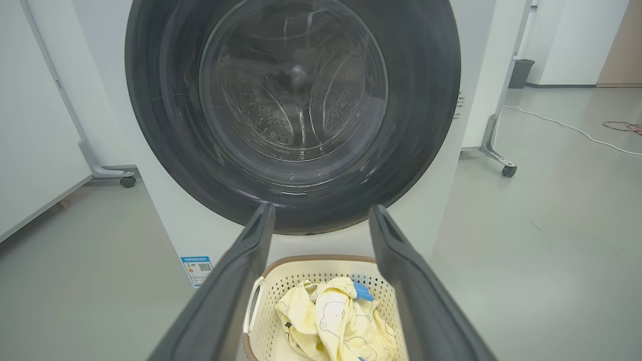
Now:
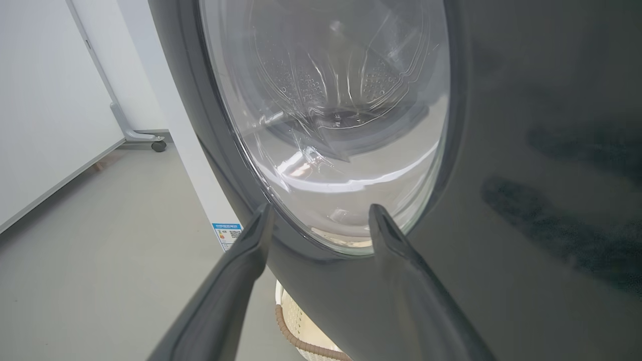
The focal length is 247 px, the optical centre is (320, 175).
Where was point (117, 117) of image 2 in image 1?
[85, 154]
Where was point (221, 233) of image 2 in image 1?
[190, 267]
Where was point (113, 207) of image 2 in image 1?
[77, 247]
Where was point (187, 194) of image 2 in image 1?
[157, 230]
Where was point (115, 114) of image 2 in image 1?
[82, 150]
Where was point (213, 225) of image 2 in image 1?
[182, 259]
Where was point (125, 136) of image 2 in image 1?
[93, 172]
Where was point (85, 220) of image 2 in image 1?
[46, 262]
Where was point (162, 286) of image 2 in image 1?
[128, 326]
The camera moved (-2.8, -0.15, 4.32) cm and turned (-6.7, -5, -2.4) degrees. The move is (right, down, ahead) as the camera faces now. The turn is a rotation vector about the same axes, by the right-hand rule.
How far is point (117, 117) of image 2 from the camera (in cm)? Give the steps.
Match in image 1: (85, 154)
Lens distortion: too large to triangulate
Depth by eye ~ 109.2 cm
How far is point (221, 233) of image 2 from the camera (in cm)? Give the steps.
Match in image 1: (190, 267)
Lens distortion: small
Corrected for the turn = (190, 267) rotated by (6.7, 5, 2.4) degrees = (217, 228)
Shift in y = 228 - 233 = -5 px, too small to triangulate
Depth by eye ~ 56.7 cm
